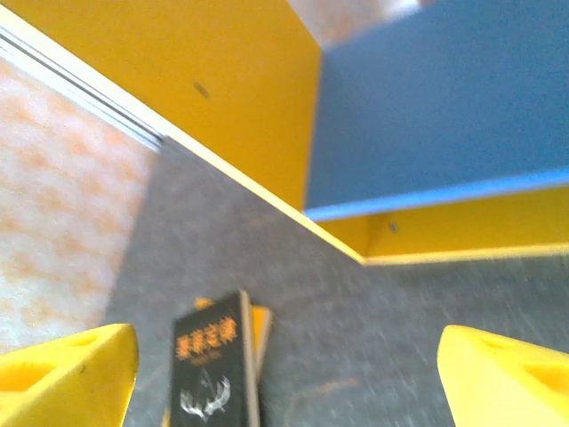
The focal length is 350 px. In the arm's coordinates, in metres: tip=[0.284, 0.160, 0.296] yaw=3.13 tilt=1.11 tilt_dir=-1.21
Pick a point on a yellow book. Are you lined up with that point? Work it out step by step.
Yellow book: at (260, 325)
Spot straight below the gripper: (491, 389)
Gap right in the picture ≈ -0.244 m
Gap up in the picture ≈ 0.083 m
Picture right, in the arm's axes = (cos(yaw), sin(yaw)) = (cos(3.13), sin(3.13)) = (-1.000, 0.012)
Picture up, in the arm's axes = (-sin(yaw), cos(yaw)) = (-0.012, -1.000)
Move = gap right · picture right + gap up · picture up = -0.244 · (-1.000, 0.012) + 0.083 · (-0.012, -1.000) = (0.243, -0.086) m
Goal = tip + move = (0.284, 0.160) + (0.243, -0.086) = (0.527, 0.074) m
Distance to move = √(0.243² + (-0.086)²) = 0.258 m
Lined up (within 0.02 m)? 0.258 ≥ 0.02, so no
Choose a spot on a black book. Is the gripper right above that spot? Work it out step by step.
Black book: at (213, 365)
Spot straight below the gripper: (491, 389)
Gap right in the picture ≈ -0.303 m
Gap up in the picture ≈ 0.037 m
Picture right, in the arm's axes = (cos(yaw), sin(yaw)) = (cos(3.13), sin(3.13)) = (-1.000, 0.012)
Picture up, in the arm's axes = (-sin(yaw), cos(yaw)) = (-0.012, -1.000)
Move = gap right · picture right + gap up · picture up = -0.303 · (-1.000, 0.012) + 0.037 · (-0.012, -1.000) = (0.303, -0.041) m
Goal = tip + move = (0.284, 0.160) + (0.303, -0.041) = (0.587, 0.119) m
Distance to move = √(0.303² + (-0.041)²) = 0.306 m
Lined up (within 0.02 m)? 0.306 ≥ 0.02, so no
